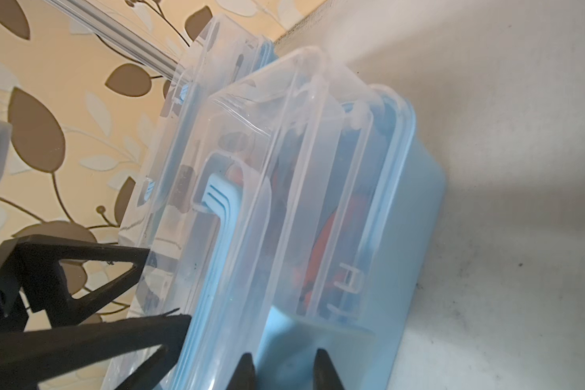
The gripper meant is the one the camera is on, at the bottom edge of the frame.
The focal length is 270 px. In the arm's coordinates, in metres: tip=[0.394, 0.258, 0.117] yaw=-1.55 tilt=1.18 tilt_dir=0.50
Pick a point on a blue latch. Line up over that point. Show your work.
Blue latch: pixel (323, 337)
Spot straight below the gripper: (275, 371)
Offset right in the picture ≈ 0.013 m
Offset up in the picture ≈ 0.010 m
Picture right, in the arm's axes = (cos(yaw), sin(yaw)) = (cos(-1.55), sin(-1.55)) = (0.021, -1.000)
Picture up, in the arm's axes = (-sin(yaw), cos(yaw)) = (1.000, 0.021)
Move = offset right × picture right + offset up × picture up = 0.013 × (0.021, -1.000) + 0.010 × (1.000, 0.021) = (0.010, -0.013) m
Target = tip + move = (0.394, 0.258) + (0.010, -0.013) = (0.404, 0.245) m
Length of the move = √(0.010² + (-0.013)²) = 0.016 m
Already lined up (within 0.02 m)? 0.016 < 0.02, so yes
